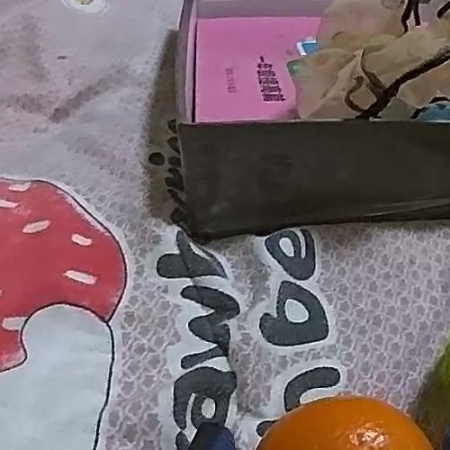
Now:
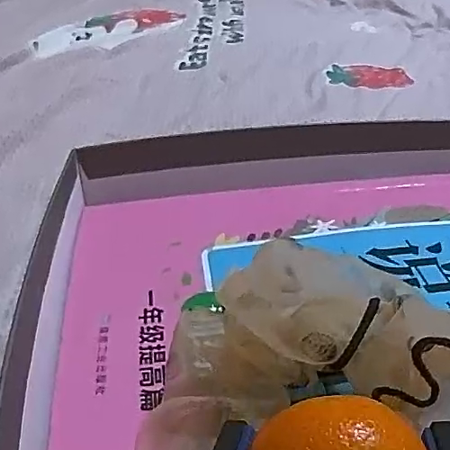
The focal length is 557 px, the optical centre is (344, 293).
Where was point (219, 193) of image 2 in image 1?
[305, 16]
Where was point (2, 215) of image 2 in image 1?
[129, 19]
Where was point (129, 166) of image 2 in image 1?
out of view
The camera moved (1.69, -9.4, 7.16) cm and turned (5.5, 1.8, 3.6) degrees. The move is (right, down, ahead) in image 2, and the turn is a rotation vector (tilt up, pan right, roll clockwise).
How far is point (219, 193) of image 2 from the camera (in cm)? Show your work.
Same point in image 1: (305, 16)
Lens distortion: too large to triangulate
Estimated depth ≈ 26.8 cm
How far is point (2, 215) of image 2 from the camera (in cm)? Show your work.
Same point in image 1: (129, 19)
Lens distortion: too large to triangulate
Estimated depth ≈ 23.7 cm
